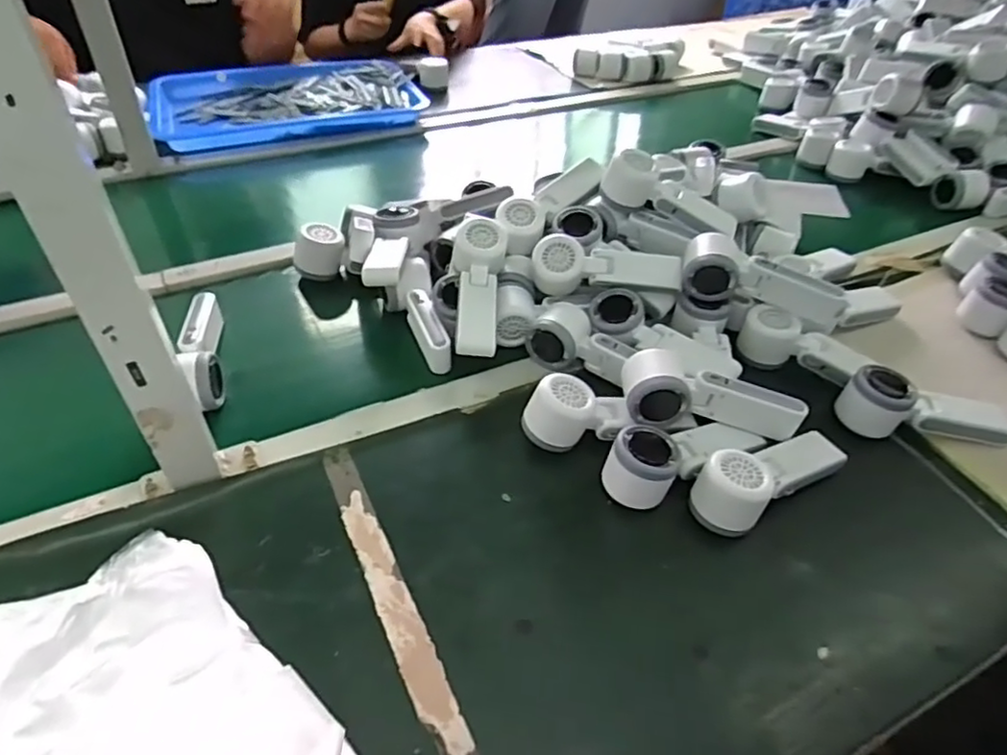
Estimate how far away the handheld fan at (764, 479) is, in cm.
56.7
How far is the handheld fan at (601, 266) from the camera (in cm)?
70.7
